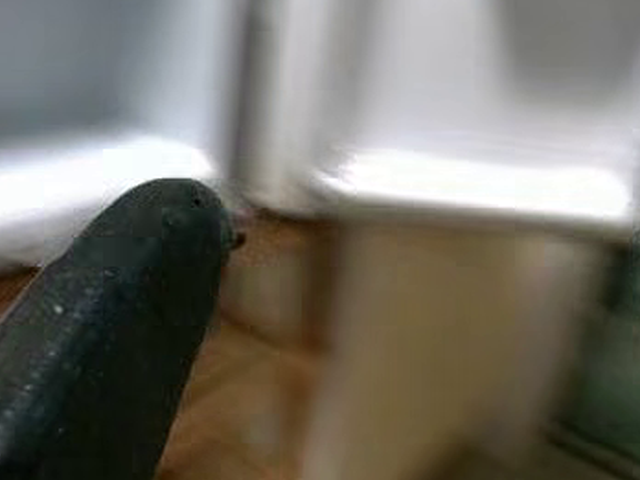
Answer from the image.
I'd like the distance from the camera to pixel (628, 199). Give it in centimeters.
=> 60.2 centimeters or so.
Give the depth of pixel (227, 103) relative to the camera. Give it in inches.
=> About 26.1 inches.
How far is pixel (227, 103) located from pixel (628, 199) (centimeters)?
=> Estimated: 35.5 centimeters.
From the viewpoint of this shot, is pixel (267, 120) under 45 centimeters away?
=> No
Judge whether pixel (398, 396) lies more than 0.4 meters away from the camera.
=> Yes
